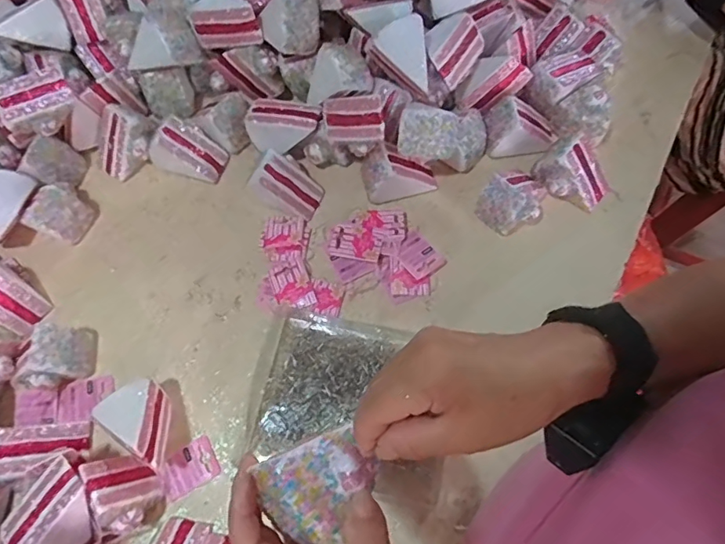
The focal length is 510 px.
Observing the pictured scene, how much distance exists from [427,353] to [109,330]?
0.507 meters

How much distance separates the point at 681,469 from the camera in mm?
262

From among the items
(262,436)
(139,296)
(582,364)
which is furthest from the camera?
(139,296)

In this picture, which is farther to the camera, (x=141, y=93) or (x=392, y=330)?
(x=141, y=93)

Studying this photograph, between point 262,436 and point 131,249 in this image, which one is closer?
point 262,436

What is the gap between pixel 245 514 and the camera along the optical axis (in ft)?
0.935

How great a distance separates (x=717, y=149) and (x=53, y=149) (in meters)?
1.216

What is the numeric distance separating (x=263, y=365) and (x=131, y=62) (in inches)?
17.41

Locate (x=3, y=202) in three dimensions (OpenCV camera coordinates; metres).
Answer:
(-0.447, -0.086, 0.639)

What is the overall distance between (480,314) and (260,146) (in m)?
0.368

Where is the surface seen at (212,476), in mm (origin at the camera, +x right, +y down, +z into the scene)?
(-163, 221, 552)

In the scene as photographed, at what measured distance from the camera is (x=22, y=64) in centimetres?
71.8

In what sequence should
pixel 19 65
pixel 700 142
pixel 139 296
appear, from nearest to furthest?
pixel 139 296 → pixel 19 65 → pixel 700 142

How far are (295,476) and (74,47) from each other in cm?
71.0

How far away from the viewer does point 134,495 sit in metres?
0.505

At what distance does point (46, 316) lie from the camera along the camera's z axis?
63.0 centimetres

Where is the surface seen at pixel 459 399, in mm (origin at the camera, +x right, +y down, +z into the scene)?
(48, 62, 246)

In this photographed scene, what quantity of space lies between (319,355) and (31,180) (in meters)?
0.438

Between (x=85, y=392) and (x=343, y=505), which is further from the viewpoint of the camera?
(x=85, y=392)

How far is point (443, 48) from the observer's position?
1.995ft

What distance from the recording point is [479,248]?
67.6 cm

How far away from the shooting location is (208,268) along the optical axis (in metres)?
0.646

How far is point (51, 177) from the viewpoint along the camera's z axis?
26.32 inches
